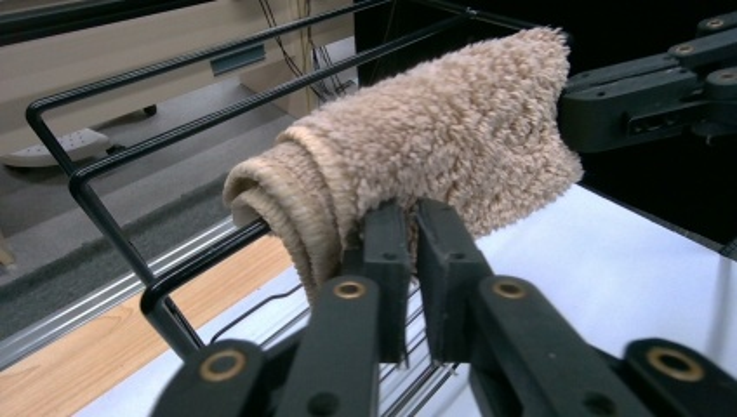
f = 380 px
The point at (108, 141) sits 147.8 cm from the camera.
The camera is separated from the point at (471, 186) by 11.7 cm.
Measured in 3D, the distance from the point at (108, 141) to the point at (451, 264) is 177.0 cm.
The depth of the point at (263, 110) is 182.1 cm.
